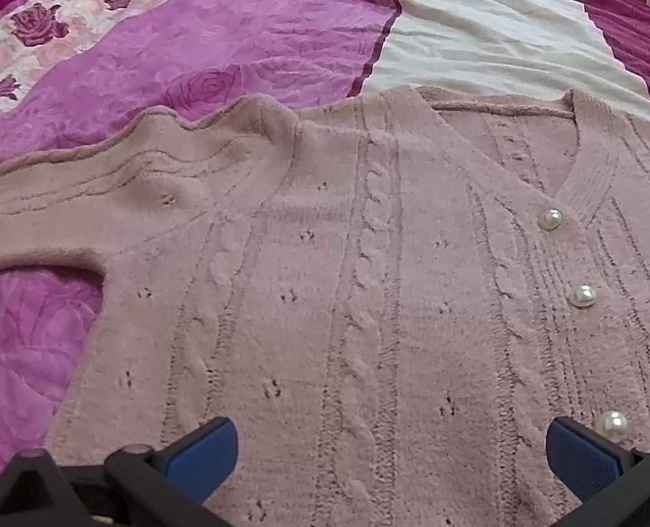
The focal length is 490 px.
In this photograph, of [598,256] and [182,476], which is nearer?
[182,476]

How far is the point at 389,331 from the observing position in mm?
205

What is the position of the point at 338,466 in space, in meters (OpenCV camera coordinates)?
(0.004, 0.074, 0.166)

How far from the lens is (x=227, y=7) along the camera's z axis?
2.107ft

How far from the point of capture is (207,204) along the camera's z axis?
0.287 meters

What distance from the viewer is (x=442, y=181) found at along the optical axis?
0.290 meters

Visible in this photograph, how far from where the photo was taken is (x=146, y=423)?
18.4cm

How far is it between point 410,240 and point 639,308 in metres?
0.124

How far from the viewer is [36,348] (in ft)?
0.693

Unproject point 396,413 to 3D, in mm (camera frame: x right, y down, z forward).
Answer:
(27, 58, 178)

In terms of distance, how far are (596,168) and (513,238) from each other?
0.365 feet

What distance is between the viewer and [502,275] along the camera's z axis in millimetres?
230

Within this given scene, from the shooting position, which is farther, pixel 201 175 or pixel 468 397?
pixel 201 175

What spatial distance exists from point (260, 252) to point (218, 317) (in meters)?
0.047

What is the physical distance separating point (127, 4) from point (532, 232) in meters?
0.836

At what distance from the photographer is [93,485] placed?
0.083 m

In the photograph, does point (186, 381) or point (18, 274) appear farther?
point (18, 274)
